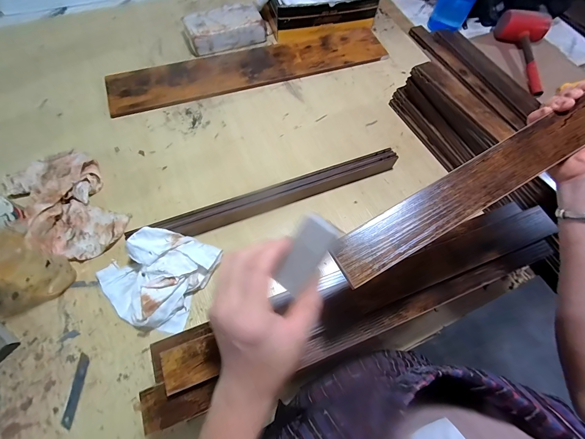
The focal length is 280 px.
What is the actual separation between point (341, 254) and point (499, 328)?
150.9 cm

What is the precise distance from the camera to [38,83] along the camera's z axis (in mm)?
704

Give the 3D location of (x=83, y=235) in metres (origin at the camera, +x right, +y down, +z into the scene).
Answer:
(-0.403, 0.031, 0.534)

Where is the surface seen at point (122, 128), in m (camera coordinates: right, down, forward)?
(-0.399, -0.214, 0.650)

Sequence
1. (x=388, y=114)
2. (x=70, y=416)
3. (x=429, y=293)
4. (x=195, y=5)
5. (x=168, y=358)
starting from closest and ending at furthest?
(x=168, y=358) < (x=429, y=293) < (x=70, y=416) < (x=388, y=114) < (x=195, y=5)

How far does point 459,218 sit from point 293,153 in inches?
17.70

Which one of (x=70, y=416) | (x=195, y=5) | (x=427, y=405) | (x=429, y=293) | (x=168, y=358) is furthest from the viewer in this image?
(x=195, y=5)

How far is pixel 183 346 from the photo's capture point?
31.9cm

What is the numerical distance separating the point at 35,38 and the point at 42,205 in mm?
610

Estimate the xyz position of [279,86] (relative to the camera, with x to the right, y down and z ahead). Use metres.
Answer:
(-0.034, -0.355, 0.742)

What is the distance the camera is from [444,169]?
65.4cm

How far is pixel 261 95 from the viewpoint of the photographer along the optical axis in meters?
0.726

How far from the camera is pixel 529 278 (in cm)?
54.5

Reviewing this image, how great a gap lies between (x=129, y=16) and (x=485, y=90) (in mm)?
1069

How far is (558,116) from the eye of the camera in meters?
0.276

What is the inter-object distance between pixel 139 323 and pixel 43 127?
1.759 ft

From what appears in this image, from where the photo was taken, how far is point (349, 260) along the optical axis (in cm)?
24.9

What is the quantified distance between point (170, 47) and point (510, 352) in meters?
1.829

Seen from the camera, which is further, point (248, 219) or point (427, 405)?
point (248, 219)

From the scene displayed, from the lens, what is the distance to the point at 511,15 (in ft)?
2.891

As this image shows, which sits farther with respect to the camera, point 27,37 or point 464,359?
point 464,359

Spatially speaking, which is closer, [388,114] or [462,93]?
[462,93]

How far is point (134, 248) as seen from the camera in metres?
0.471
